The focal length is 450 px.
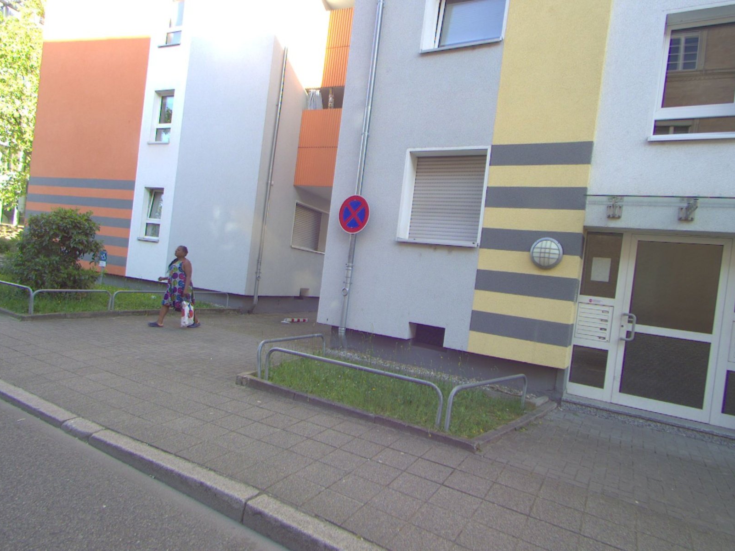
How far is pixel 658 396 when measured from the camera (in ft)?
18.5

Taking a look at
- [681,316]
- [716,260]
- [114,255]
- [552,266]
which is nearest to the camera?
[552,266]

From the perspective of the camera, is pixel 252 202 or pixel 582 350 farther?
pixel 252 202

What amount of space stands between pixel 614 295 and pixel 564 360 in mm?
1051

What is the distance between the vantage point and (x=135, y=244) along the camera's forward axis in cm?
1351

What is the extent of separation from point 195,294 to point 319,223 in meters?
7.14

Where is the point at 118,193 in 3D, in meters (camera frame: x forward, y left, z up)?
(13.96, 7.73, 2.46)

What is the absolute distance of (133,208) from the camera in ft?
44.6

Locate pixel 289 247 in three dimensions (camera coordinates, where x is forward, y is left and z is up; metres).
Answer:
(13.38, 2.32, 0.79)

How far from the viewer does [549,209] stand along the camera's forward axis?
19.5ft

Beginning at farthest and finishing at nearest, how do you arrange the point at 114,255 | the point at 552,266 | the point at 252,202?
the point at 114,255 → the point at 252,202 → the point at 552,266

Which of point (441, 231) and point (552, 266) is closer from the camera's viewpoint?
point (552, 266)

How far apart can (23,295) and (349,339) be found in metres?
6.72

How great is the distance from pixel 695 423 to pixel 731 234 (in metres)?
2.12

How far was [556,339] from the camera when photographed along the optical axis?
18.9 feet

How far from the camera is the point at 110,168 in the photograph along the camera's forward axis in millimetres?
14176

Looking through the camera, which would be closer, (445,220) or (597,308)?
(597,308)

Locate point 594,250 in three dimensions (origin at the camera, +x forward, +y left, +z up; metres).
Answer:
(6.05, -2.98, 0.32)

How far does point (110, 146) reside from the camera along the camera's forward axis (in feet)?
46.5

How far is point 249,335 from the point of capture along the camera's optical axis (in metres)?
8.81

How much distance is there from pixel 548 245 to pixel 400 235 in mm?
2116

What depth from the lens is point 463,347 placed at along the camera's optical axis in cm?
635

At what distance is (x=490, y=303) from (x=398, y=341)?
1560mm
